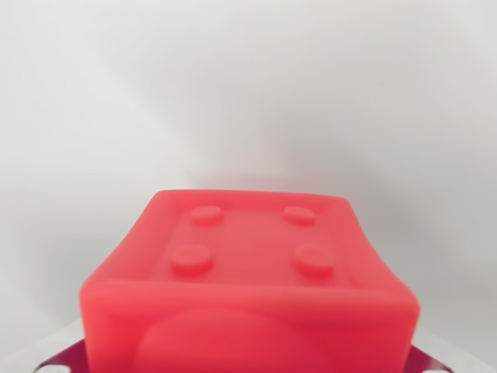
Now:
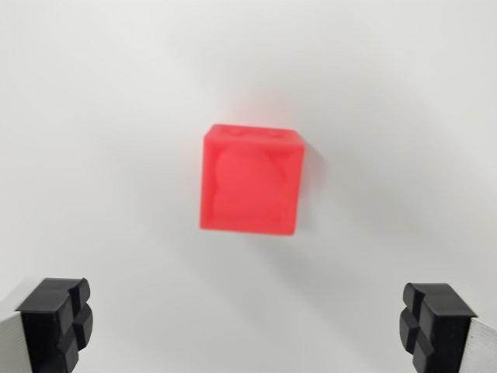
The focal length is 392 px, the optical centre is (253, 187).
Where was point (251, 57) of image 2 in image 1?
[252, 39]
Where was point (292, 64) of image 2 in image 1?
[330, 52]
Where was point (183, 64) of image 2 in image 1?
[124, 53]
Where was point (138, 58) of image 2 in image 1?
[38, 42]
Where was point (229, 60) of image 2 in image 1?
[210, 44]
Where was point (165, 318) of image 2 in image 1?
out of view
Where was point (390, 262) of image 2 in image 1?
out of view
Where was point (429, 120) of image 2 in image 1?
out of view
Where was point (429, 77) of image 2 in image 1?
out of view
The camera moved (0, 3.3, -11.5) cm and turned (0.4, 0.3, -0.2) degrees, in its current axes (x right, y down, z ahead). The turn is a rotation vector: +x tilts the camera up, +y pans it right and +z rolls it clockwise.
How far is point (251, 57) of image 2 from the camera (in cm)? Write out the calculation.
Match in image 1: (252, 39)
Lens distortion: small
With the camera's turn undone = (252, 39) rotated by (-0.4, -0.3, 0.2) degrees = (250, 42)
Parallax in y = 42 − 57 = -15 px
Pixels from centre = 42 − 187 = -145 px
Depth = (focal length × move down − pixels from centre × move ahead) ÷ parallax = (392 × 3.3 − (-145) × (-11.5)) ÷ (-15) = (1293.6 − 1667.5) ÷ (-15) = -373.9 ÷ (-15) = 24.9 cm
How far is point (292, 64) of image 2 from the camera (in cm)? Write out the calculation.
Match in image 1: (330, 52)
Lens distortion: small
With the camera's turn undone = (330, 52) rotated by (-0.4, -0.3, 0.2) degrees = (328, 55)
Parallax in x = 328 − 292 = 36 px
Pixels from centre = 328 − 253 = 75 px
Depth = (focal length × move right − pixels from centre × move ahead) ÷ parallax = (392 × 0 − 75 × (-11.5)) ÷ 36 = (0 − (-862.5)) ÷ 36 = 862.5 ÷ 36 = 24.0 cm
